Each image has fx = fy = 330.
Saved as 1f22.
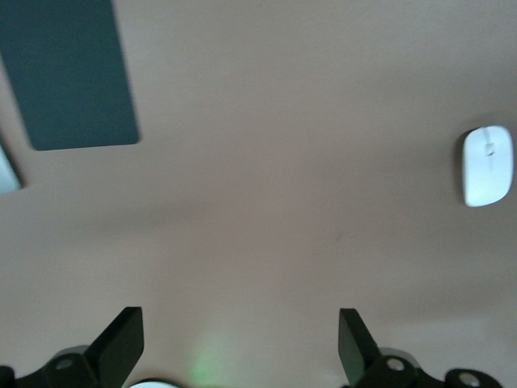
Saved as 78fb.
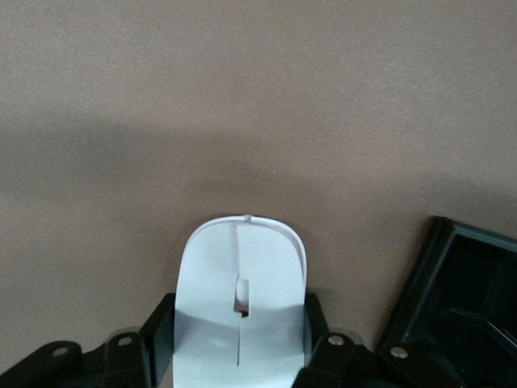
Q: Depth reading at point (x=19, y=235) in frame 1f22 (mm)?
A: 525 mm
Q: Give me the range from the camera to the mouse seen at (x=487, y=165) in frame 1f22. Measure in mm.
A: 428 mm
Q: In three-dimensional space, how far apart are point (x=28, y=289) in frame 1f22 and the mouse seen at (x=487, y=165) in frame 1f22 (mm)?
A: 731 mm
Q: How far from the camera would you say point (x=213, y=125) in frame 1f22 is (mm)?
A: 449 mm
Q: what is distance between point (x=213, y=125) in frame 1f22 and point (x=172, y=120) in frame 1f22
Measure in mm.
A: 55 mm
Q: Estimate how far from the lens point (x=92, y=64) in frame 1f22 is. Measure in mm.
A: 425 mm
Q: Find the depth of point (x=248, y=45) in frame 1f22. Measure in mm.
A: 412 mm
